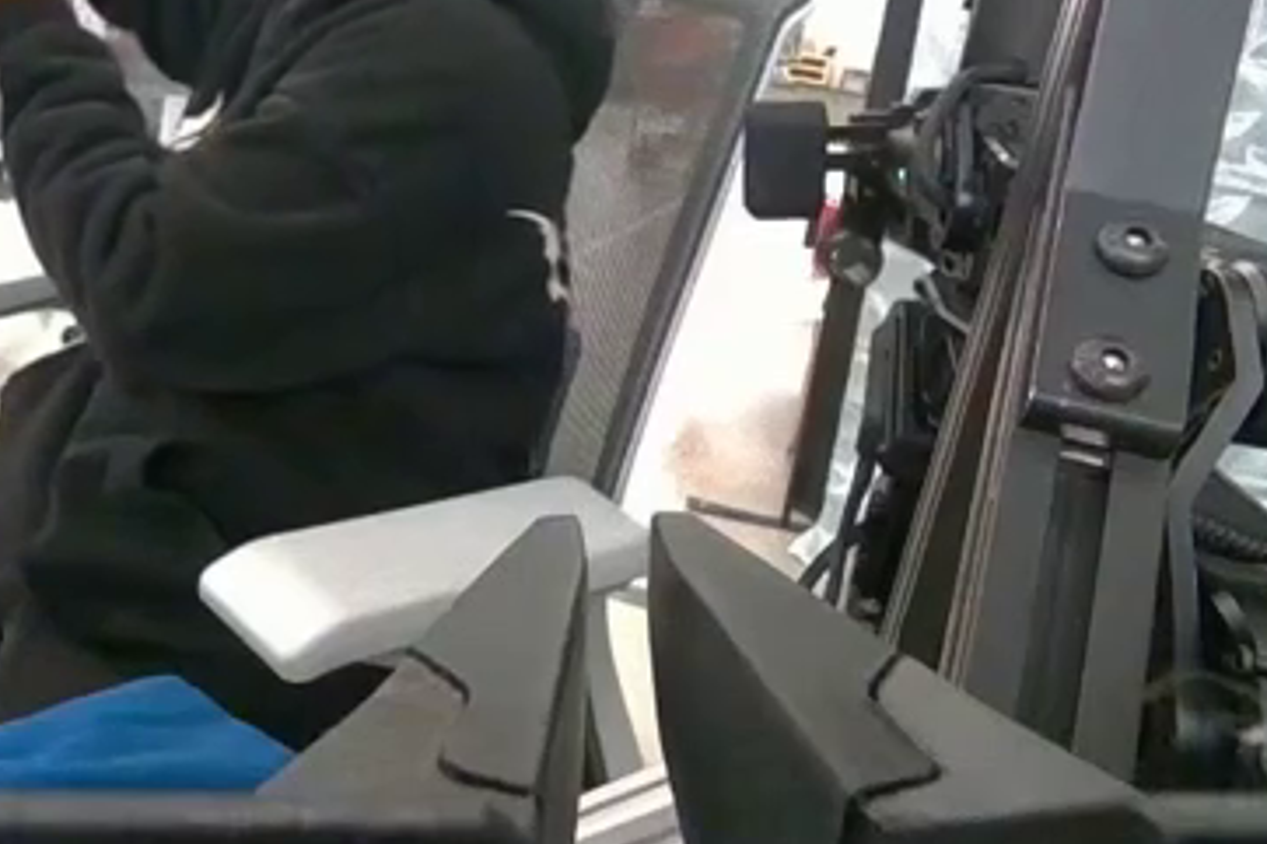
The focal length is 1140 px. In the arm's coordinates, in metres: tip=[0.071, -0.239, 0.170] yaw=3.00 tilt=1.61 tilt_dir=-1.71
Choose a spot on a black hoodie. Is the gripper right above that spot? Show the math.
Black hoodie: at (393, 103)
Spot straight below the gripper: below the picture
Gap right in the picture ≈ -0.068 m
Gap up in the picture ≈ 0.429 m
Picture right, in the arm's axes = (cos(yaw), sin(yaw)) = (cos(3.00), sin(3.00)) = (-0.990, 0.141)
Picture up, in the arm's axes = (-sin(yaw), cos(yaw)) = (-0.141, -0.990)
Move = gap right × picture right + gap up × picture up = -0.068 × (-0.990, 0.141) + 0.429 × (-0.141, -0.990) = (0.007, -0.434) m
New position = tip + move = (0.071, -0.239) + (0.007, -0.434) = (0.078, -0.673) m
Distance to move = √(0.007² + (-0.434)²) = 0.434 m
Lined up (within 0.02 m)? 0.434 ≥ 0.02, so no
